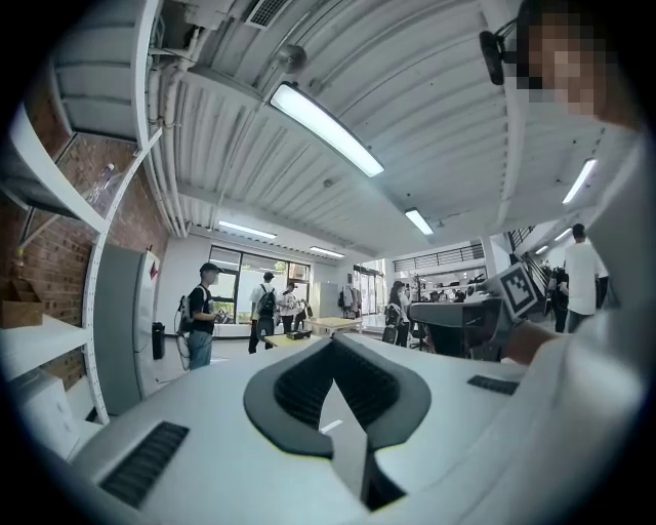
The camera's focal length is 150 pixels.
What is the distance between pixel 270,151 and pixel 285,226, measured point to point in meters? Leave out the unit. 1.60
how much deeper in the frame is pixel 302,250 than pixel 308,235
(in meters) Leave out the unit. 1.81
Of pixel 462,227 and pixel 270,151, which lies nearer to the camera? pixel 270,151
closer one? pixel 287,201 / pixel 285,226 pixel 287,201
Give me the range from the camera to pixel 447,252. (in meters) Leave out the unit. 5.11
Report the point-to-point distance between pixel 462,227 and pixel 302,250. (in meters) Leave out the unit. 4.66
Calculate the distance from pixel 287,201 to pixel 447,252. (in meters) Leave out the unit. 5.91
